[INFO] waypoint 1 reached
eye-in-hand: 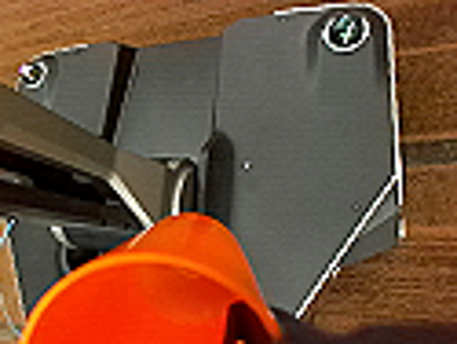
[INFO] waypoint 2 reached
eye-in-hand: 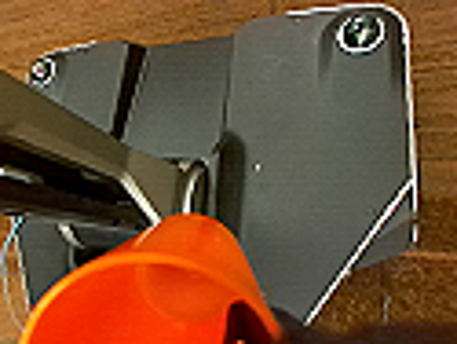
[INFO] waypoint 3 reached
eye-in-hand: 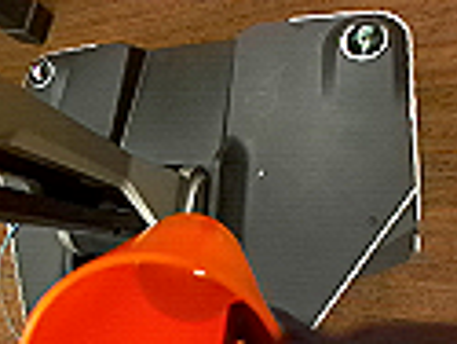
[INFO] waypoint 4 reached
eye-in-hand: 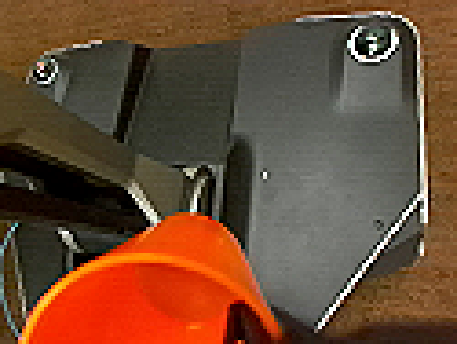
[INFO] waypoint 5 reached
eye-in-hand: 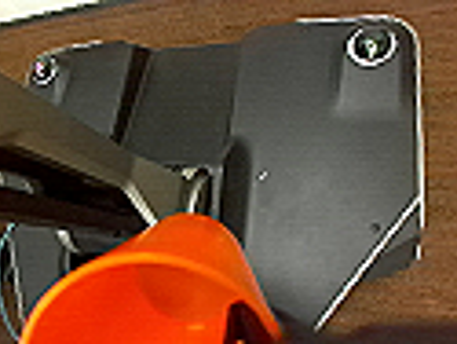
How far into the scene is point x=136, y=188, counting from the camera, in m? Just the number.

0.282

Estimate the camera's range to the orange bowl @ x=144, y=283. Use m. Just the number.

0.168

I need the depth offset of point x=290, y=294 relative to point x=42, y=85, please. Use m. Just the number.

-0.206

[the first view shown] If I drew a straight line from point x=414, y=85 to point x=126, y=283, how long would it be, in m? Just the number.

0.701

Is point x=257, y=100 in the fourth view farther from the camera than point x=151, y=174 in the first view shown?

yes

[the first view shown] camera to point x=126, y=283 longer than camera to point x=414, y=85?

no

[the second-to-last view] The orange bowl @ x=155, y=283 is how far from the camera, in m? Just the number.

0.157

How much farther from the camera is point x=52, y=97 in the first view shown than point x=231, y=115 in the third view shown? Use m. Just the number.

0.107

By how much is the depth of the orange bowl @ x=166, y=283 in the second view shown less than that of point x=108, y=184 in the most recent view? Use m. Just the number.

0.092

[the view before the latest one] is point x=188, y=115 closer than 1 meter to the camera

yes

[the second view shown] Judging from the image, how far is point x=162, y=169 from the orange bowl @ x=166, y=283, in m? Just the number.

0.179

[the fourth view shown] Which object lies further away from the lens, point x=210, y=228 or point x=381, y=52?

point x=381, y=52

